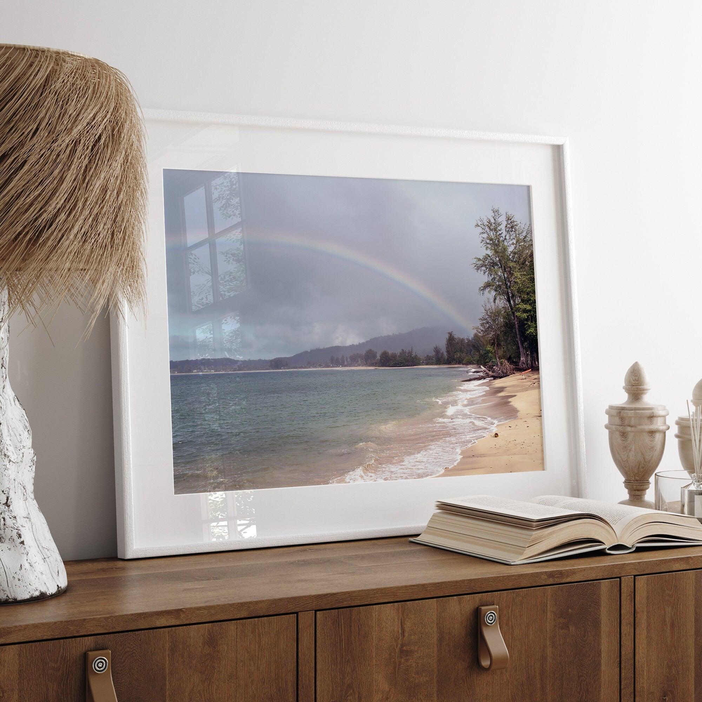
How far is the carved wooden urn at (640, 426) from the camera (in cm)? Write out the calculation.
Opposite edges: (645, 373), (620, 503)
Physical span ≈ 27.6 cm
Span in the image = √((645 - 620)² + (503 - 373)²) = 132 px
Focal length ≈ 680 px
Distance from the camera = focal length × physical span / span in the image = 680 × 27.6 / 132 = 142.2 cm
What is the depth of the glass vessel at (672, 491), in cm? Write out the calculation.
Opposite edges: (676, 470), (676, 513)
Physical span ≈ 8.4 cm
Span in the image = 513 - 470 = 43 px
Distance from the camera = focal length × physical span / span in the image = 680 × 8.4 / 43 = 132.8 cm
